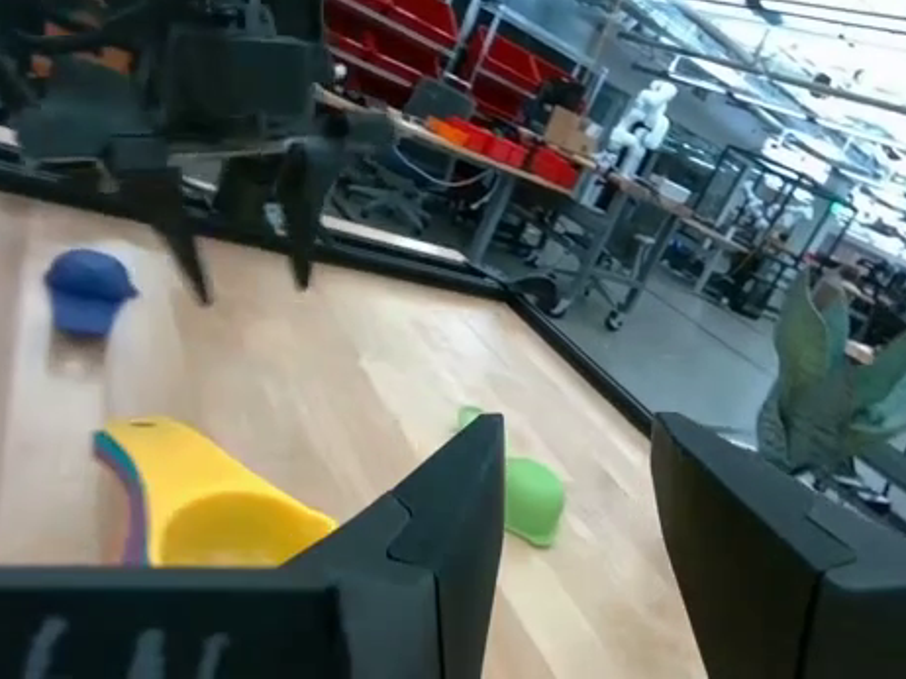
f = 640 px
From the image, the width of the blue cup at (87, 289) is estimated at 5.3 cm.
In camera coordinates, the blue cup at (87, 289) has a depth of 44.0 cm.
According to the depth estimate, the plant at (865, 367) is 45.4 cm from the camera.
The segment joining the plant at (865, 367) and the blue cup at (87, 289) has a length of 55.4 cm.
